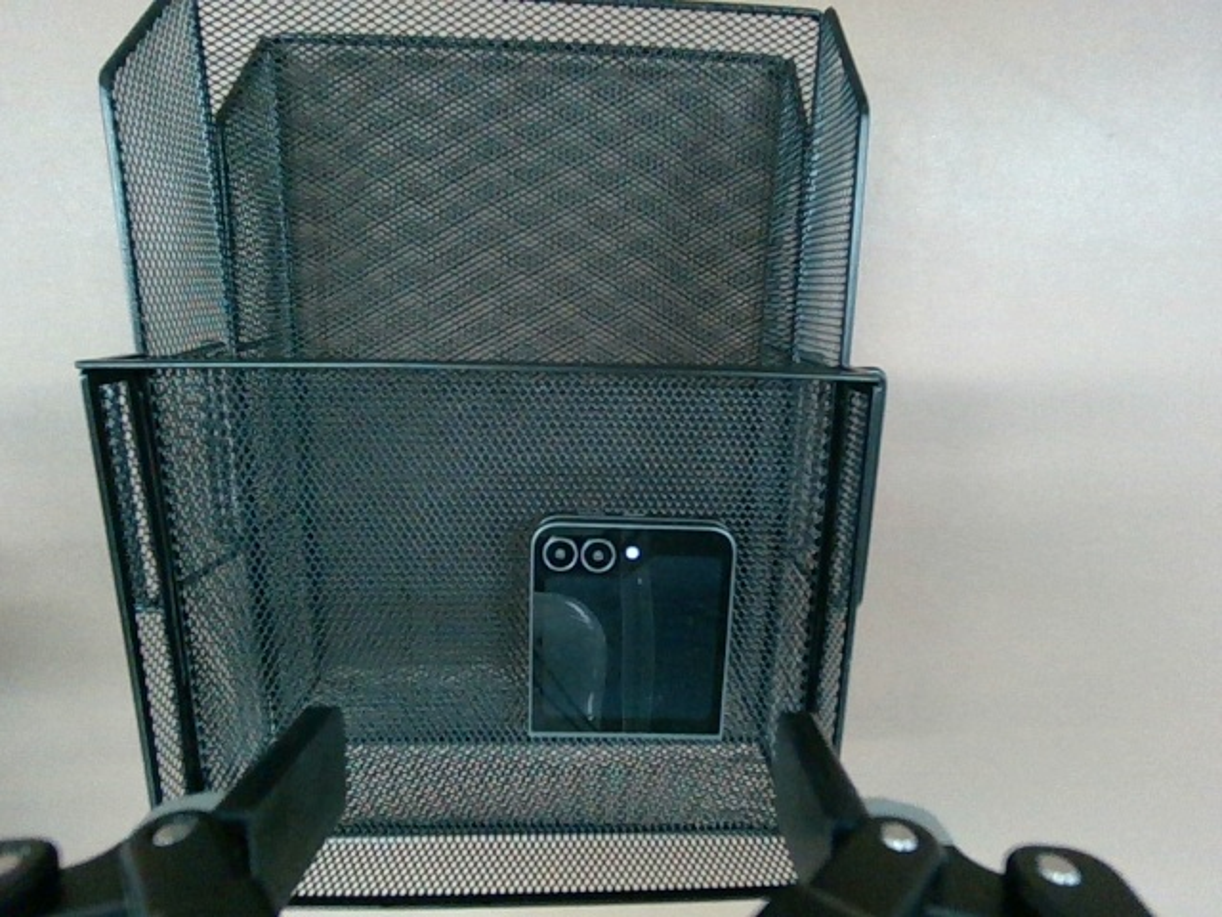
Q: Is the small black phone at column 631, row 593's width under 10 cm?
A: Yes
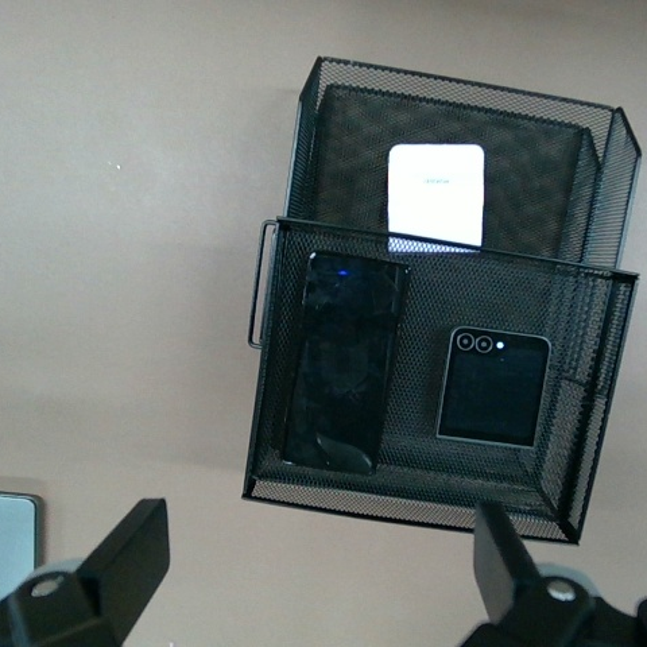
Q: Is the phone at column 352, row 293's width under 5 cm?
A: No
